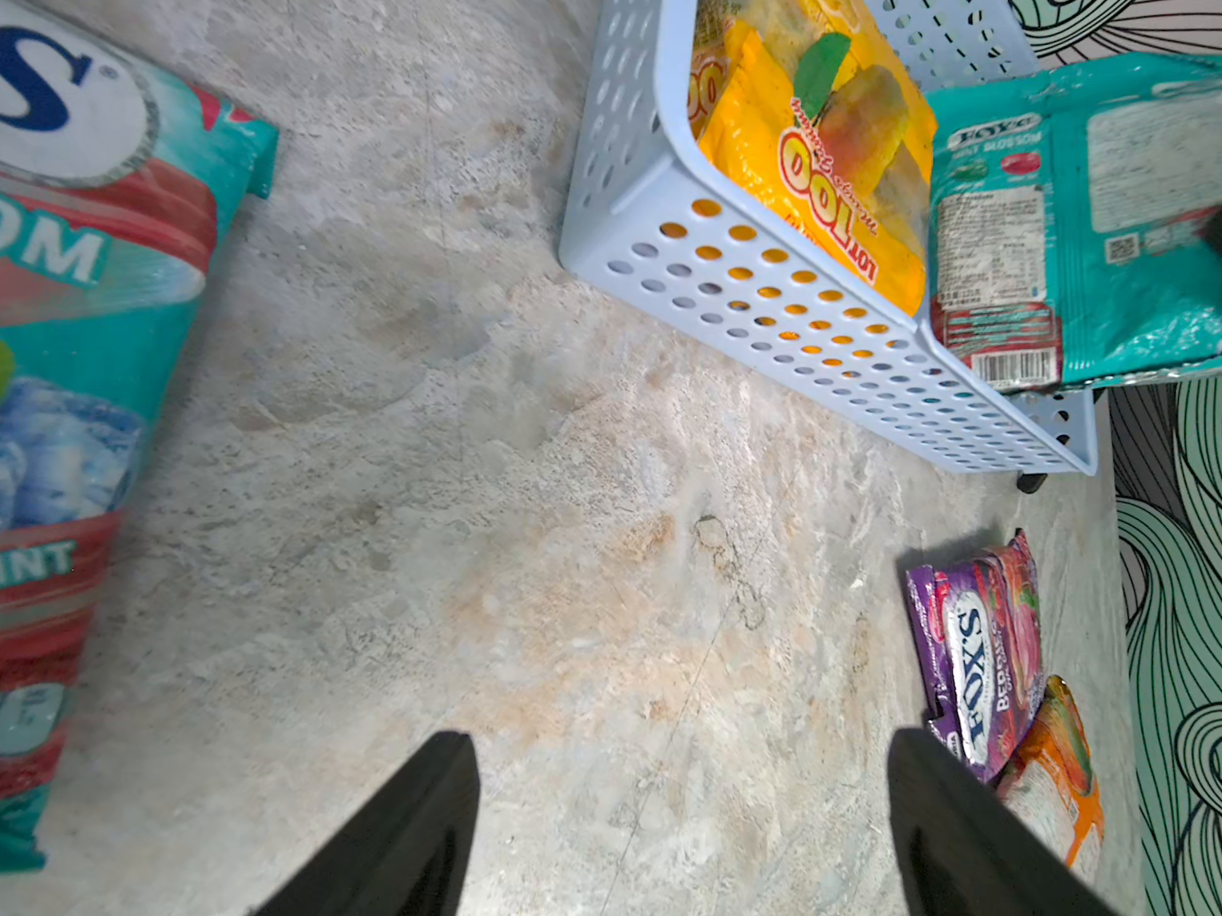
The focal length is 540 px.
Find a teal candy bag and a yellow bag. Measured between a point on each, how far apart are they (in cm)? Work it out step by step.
Teal candy bag: pixel (1088, 159), depth ≈ 28.4 cm
Yellow bag: pixel (811, 115), depth ≈ 23.4 cm
Offset across the image ≈ 15.9 cm
Depth offset = 28.4 − 23.4 = 5.0 cm
Straight-line distance = √(offset across the image² + depth offset²) = √(15.9² + 5.0²) = 16.7 cm
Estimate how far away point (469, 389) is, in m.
0.17
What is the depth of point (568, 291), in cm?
20.1
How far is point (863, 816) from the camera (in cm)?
27.5
